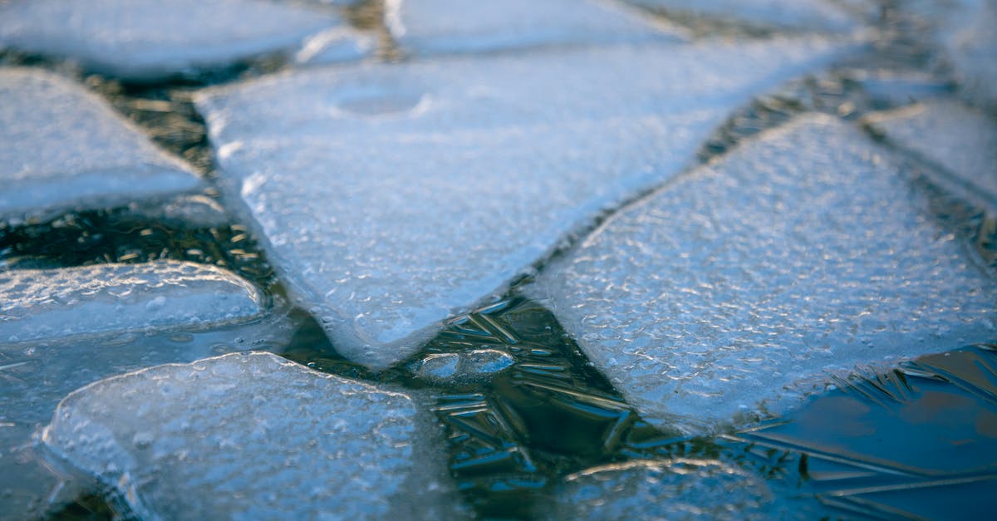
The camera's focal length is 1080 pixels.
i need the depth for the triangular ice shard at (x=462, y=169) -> 56.0 centimeters
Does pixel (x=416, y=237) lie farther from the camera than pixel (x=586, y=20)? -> no
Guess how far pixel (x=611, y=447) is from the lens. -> 42.1 centimeters
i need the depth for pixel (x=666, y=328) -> 46.7 centimeters
